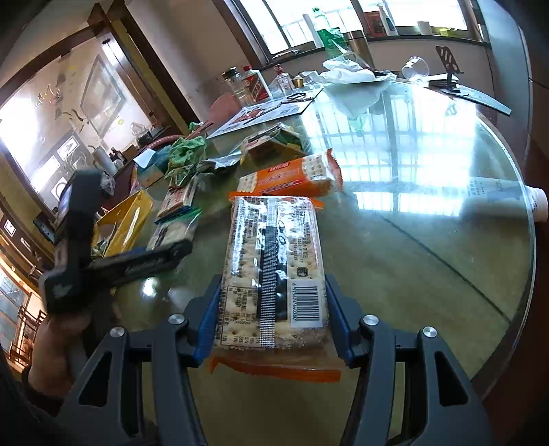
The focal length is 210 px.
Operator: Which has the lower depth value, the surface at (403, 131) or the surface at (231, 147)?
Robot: the surface at (403, 131)
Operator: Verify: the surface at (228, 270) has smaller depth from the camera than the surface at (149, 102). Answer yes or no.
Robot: yes
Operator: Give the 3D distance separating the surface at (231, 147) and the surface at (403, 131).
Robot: 13.6 inches
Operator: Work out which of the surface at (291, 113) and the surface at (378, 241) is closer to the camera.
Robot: the surface at (378, 241)
